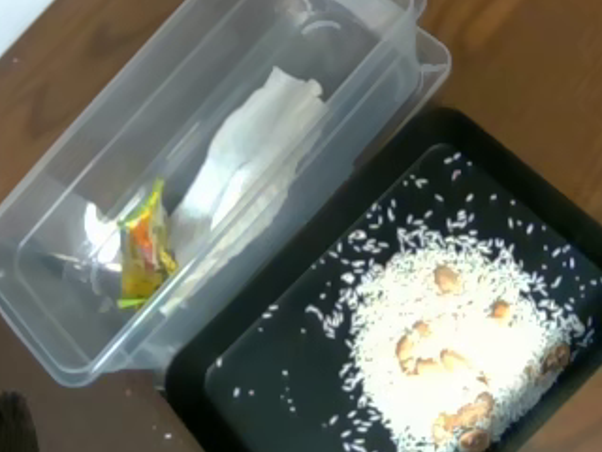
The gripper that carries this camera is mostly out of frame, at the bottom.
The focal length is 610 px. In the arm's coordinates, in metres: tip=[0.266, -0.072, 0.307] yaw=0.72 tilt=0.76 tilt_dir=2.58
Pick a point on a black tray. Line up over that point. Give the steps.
Black tray: pixel (277, 428)
Where the gripper would land: (461, 423)
Gap right in the picture: about -0.122 m
Gap up in the picture: about -0.004 m
Picture right, in the arm's axes = (cos(yaw), sin(yaw)) = (cos(0.72), sin(0.72)) = (0.752, 0.659)
Picture up, in the arm's axes = (-sin(yaw), cos(yaw)) = (-0.659, 0.752)
Move = gap right * picture right + gap up * picture up = -0.122 * (0.752, 0.659) + (-0.004) * (-0.659, 0.752) = (-0.089, -0.083) m
Target = tip + move = (0.266, -0.072) + (-0.089, -0.083) = (0.177, -0.155) m
Distance to move = sqrt((-0.089)^2 + (-0.083)^2) = 0.122 m
Lined up before the move (within 0.02 m)? 0.122 >= 0.02, so no
